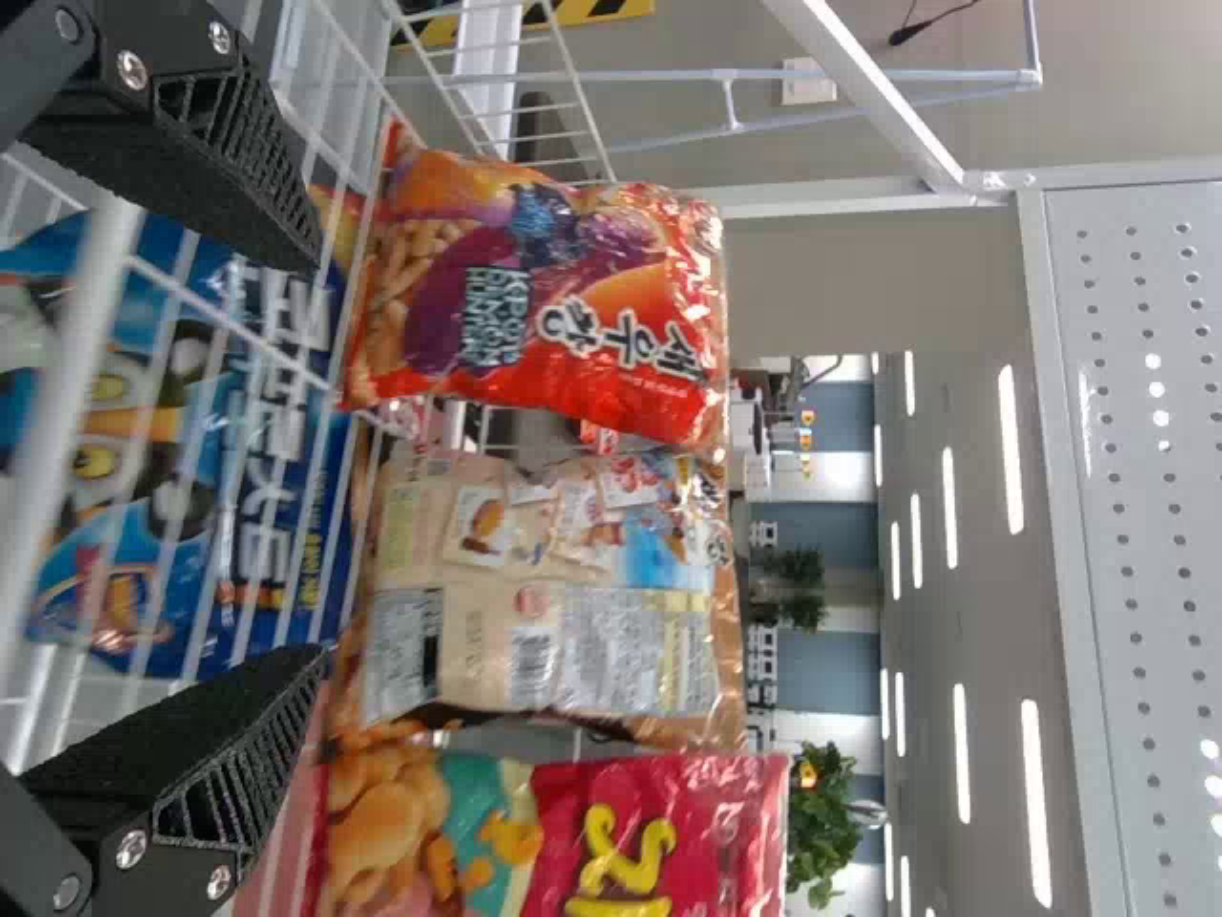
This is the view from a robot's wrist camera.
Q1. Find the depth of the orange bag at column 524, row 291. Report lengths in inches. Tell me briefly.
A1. About 14.3 inches.

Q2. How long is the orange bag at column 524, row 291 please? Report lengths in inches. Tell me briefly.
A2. I'd guess 7.5 inches.

